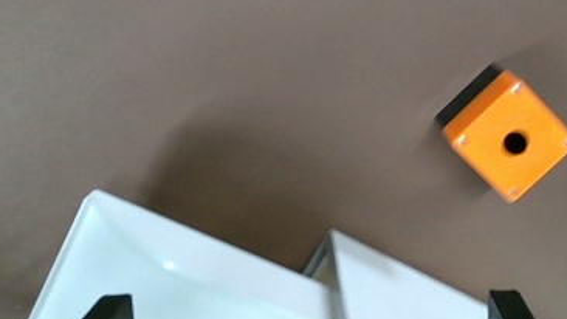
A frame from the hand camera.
(1) What distance separates the orange box from the camera (mm)? Return JSON.
Solution: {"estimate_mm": 473}
(2) How wide does the hand have to open to take the orange box (mm)? Return JSON.
Solution: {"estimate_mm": 98}
